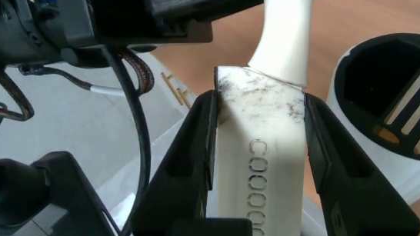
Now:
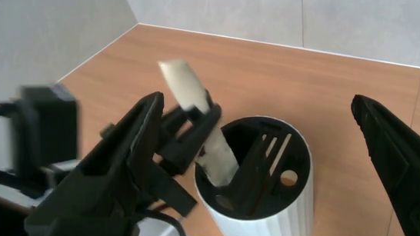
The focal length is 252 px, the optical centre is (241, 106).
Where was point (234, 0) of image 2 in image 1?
out of view
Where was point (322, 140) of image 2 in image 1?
out of view
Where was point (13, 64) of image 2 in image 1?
out of view
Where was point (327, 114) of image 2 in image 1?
out of view
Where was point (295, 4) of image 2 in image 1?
out of view
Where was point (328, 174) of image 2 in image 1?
out of view
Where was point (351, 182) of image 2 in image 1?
out of view
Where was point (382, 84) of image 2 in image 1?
out of view
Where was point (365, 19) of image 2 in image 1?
out of view
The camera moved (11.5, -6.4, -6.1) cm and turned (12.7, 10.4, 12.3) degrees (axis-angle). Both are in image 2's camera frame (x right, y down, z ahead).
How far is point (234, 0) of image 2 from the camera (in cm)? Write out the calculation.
Match in image 1: out of view, so can't triangulate
Depth: about 74.5 cm
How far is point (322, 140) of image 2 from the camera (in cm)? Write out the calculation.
Match in image 1: out of view, so can't triangulate
Depth: about 52.5 cm
